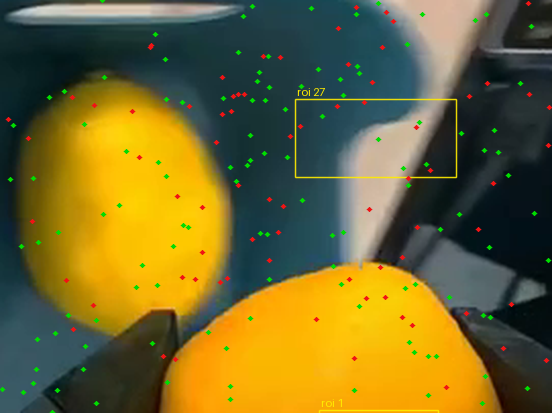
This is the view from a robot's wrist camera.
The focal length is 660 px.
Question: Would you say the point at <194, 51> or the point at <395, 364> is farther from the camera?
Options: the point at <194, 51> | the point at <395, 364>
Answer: the point at <194, 51>

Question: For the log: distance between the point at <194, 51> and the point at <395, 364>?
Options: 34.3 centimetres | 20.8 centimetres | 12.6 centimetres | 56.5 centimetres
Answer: 12.6 centimetres

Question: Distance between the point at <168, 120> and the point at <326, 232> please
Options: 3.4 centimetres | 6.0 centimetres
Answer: 6.0 centimetres

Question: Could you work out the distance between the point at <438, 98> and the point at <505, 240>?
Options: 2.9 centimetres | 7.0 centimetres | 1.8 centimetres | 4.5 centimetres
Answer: 7.0 centimetres

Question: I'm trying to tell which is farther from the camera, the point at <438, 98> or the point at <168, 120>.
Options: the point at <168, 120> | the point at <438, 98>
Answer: the point at <438, 98>

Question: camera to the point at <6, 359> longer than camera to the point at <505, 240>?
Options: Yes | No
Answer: No

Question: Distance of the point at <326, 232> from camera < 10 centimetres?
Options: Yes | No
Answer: No

